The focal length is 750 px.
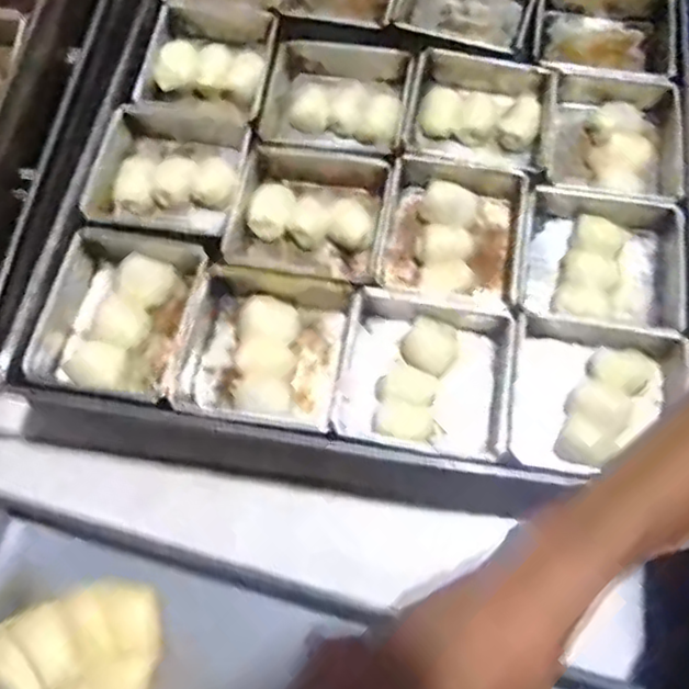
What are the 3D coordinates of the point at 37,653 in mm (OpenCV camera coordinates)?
(-200, 196, 547)

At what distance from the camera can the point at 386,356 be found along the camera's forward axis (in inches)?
20.87

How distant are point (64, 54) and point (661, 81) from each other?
1.523 ft

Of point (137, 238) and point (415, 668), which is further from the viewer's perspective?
point (137, 238)

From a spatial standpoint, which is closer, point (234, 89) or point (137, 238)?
point (137, 238)

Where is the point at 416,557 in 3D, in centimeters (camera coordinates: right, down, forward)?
(5.9, 16.5, 64.1)

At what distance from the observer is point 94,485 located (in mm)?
623

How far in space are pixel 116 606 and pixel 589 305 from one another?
0.385 m

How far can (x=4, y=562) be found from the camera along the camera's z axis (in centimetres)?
55.0

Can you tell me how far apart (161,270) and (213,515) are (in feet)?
0.668

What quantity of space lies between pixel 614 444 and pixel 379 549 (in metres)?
0.232

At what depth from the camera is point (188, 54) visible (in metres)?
0.589

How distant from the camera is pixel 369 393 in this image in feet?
1.721

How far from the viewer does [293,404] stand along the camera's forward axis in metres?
0.522

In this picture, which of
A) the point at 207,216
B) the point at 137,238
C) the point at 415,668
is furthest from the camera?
the point at 207,216

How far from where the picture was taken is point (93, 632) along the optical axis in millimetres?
555

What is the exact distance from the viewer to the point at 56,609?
555 mm

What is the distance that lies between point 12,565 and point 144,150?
1.007 feet

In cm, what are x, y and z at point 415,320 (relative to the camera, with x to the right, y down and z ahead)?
(5.1, -1.9, 53.4)

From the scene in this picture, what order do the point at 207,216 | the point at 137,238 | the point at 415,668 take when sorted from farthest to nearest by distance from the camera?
1. the point at 207,216
2. the point at 137,238
3. the point at 415,668

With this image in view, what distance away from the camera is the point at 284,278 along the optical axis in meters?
0.527

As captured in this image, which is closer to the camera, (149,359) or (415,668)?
(415,668)

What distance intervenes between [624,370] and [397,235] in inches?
7.37
